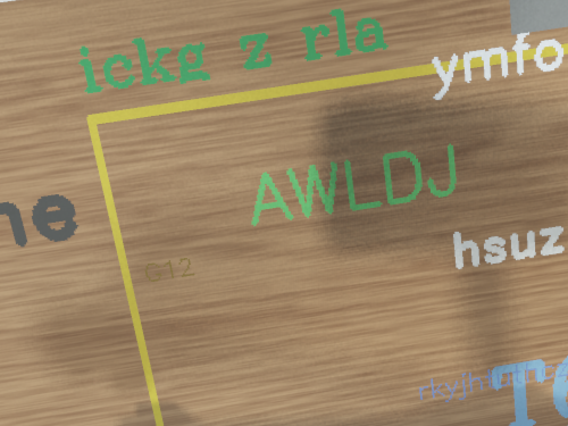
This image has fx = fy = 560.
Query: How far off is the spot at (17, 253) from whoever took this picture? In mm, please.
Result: Roughly 167 mm
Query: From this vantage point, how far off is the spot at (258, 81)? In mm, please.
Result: Roughly 160 mm
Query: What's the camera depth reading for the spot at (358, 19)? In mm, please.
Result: Roughly 157 mm
